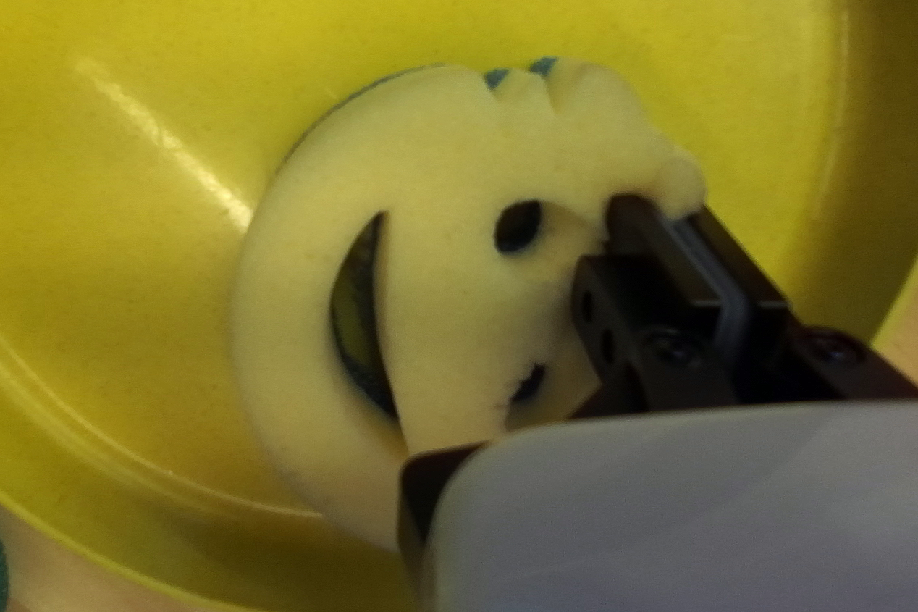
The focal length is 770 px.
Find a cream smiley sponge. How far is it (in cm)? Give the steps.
Position in the image: (428, 221)
Edges: (256, 432), (637, 98)
Apparent size = √((637 - 256)² + (432 - 98)²) = 507 px
Actual size ≈ 10.8 cm
Depth = focal length × actual size / apparent size = 770 × 10.8 / 507 = 16.4 cm
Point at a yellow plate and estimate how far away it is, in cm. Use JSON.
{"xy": [72, 26], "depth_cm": 18.2}
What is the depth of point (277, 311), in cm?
16.7
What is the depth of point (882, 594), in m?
0.06
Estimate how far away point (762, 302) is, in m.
0.12
